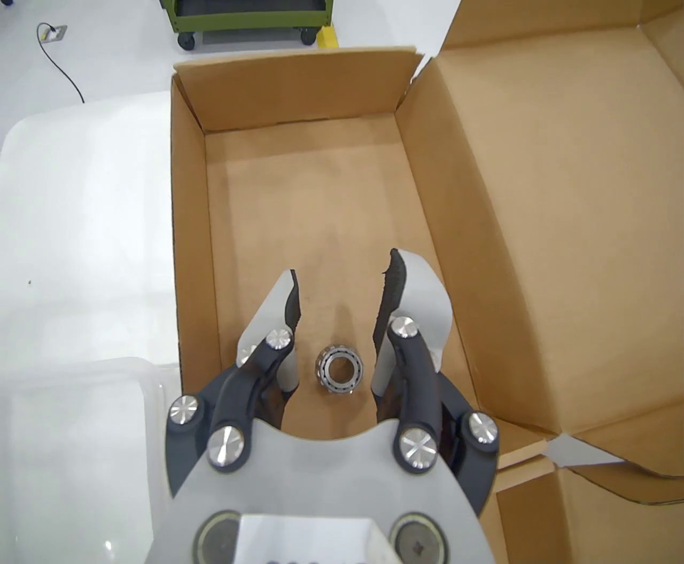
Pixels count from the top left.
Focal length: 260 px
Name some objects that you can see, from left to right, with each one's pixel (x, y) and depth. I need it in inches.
- green cart: [186, 17], 35.2 in
- metal roller bearing: [331, 382], 7.3 in
- brown cardboard box: [536, 163], 6.9 in

